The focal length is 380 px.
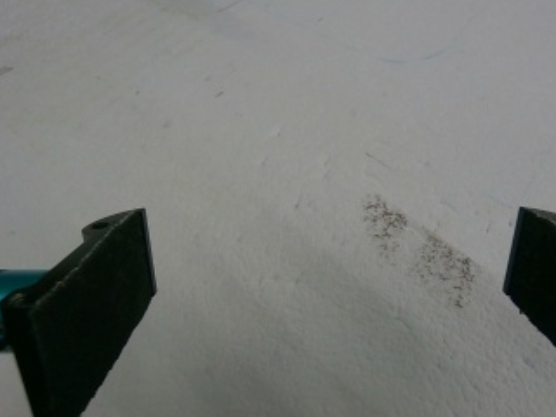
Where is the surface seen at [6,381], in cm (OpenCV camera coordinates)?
(-8.3, 5.3, 11.7)

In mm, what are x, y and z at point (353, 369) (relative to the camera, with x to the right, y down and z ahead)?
(25, 52, 121)

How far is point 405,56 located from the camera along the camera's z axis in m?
0.21

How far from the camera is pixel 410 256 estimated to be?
14.2 cm

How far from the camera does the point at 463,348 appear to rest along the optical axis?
0.12 m

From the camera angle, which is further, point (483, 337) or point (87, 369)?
point (483, 337)

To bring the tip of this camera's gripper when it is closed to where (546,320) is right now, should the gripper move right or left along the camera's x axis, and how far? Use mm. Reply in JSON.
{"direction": "right", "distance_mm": 47}

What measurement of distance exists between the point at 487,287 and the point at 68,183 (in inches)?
6.94

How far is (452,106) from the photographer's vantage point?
185 millimetres

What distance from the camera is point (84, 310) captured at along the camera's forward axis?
0.07m

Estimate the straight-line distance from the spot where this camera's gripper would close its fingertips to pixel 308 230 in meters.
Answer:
0.04

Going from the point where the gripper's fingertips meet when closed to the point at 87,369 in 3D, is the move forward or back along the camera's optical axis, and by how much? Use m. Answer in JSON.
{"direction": "back", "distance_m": 0.043}

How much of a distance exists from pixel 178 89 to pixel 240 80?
1.31 inches

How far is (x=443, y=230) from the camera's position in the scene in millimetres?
148

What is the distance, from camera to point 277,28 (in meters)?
0.23

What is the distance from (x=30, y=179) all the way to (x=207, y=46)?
4.69 inches

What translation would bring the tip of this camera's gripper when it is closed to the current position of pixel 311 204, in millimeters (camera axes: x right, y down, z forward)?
(2, -8, 45)

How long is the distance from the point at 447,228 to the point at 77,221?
0.493 ft

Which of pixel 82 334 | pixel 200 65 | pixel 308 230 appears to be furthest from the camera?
pixel 200 65

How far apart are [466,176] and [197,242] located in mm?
118

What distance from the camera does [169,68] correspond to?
0.21 meters

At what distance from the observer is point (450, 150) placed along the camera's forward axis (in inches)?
6.70

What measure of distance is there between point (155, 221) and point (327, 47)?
0.457ft

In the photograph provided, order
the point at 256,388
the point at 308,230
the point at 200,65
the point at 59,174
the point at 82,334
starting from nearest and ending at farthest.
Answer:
1. the point at 82,334
2. the point at 256,388
3. the point at 308,230
4. the point at 59,174
5. the point at 200,65

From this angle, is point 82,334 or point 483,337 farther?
point 483,337

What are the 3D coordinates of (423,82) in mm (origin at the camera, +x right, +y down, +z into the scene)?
(77, -67, 197)

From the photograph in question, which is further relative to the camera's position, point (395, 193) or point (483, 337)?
point (395, 193)
